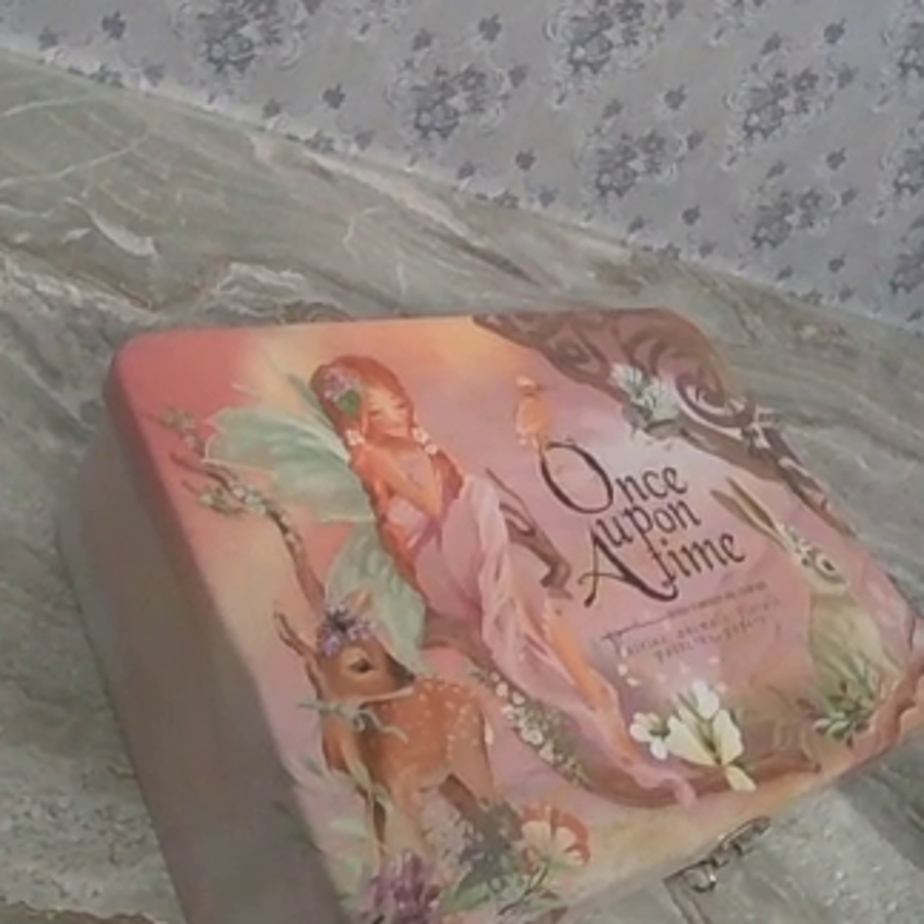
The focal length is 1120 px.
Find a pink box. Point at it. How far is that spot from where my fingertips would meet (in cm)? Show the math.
Where the fingertips would meet: pixel (397, 813), depth ≈ 9.3 cm
Pink box: pixel (486, 617), depth ≈ 29.6 cm
Forward = object depth - fingertip depth = 29.6 - 9.3 = 20.3 cm
Right of the fingertips ≈ 2.6 cm
Down from the fingertips ≈ 2.4 cm
Distance = √(forward² + right² + down²) = √(20.3² + 2.6² + 2.4²) = 20.6 cm
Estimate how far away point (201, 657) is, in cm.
27.3
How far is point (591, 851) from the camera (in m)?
0.26
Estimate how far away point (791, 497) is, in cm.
39.3
